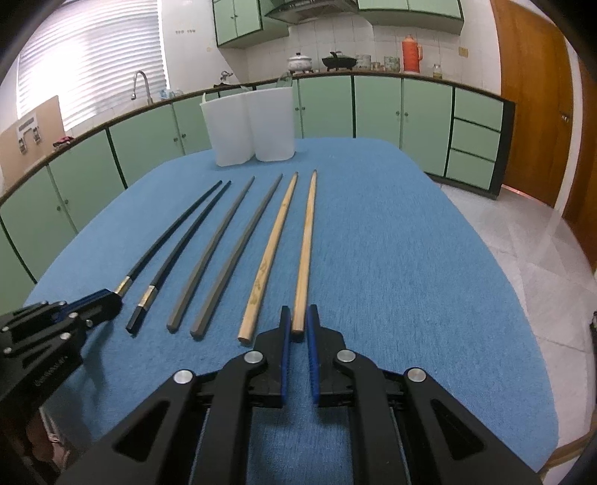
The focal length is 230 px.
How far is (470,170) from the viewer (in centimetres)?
124.4

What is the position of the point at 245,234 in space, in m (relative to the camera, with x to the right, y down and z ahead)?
(-0.046, -0.017, 0.194)

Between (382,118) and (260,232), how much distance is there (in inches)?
66.26

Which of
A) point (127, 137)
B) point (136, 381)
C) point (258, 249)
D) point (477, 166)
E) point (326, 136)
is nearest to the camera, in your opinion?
point (136, 381)

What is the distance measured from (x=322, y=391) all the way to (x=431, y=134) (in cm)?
177.2

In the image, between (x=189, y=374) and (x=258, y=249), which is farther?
(x=258, y=249)

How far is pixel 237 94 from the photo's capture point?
0.28 meters

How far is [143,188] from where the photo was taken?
375 millimetres

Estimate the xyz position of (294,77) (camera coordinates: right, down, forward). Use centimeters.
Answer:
(-3.3, -148.2, 150.1)

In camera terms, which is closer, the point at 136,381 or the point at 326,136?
the point at 136,381

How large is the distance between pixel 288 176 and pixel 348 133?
64.33 inches

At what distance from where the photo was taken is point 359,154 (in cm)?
36.2

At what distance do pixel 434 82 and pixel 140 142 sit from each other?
199.0 cm

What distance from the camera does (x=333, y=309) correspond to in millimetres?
131

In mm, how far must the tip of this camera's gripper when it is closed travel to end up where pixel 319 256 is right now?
54

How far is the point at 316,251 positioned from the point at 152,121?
160.6cm

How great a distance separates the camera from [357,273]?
0.496ft

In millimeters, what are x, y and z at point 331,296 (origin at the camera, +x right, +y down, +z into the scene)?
(20, 26, 139)

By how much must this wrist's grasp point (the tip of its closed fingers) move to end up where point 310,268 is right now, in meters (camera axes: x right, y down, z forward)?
(0.007, -0.027, 0.031)

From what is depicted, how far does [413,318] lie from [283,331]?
0.08 m

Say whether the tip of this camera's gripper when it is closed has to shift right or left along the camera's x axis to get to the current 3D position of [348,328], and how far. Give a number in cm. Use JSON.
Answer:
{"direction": "right", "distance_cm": 2.6}

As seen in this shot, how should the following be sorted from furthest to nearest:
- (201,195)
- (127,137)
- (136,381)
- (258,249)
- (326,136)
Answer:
(326,136)
(127,137)
(201,195)
(258,249)
(136,381)

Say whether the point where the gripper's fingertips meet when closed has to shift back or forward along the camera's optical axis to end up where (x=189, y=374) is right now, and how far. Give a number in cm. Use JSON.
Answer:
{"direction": "back", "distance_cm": 6.7}

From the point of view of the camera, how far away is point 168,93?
4.839 ft

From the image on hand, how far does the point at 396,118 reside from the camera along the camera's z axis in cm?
133.5

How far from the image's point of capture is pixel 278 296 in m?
0.14
